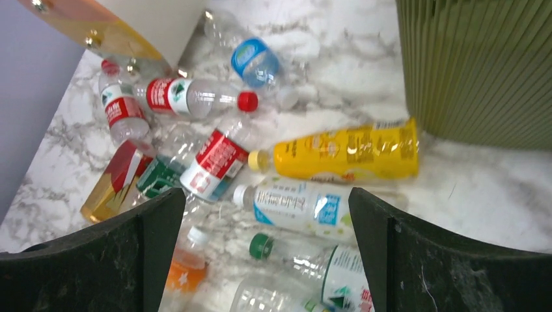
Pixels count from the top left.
(1) left or right of the gripper, the red cap at x=248, y=100?
Solution: Left
(2) From the wrist camera view, is the blue-capped bottle at x=256, y=63 on the gripper's left side? Yes or no?
Solution: Yes
(3) how far do I still have to push forward to be even with the red cap at x=248, y=100
A rough figure will do.
Solution: 25 centimeters
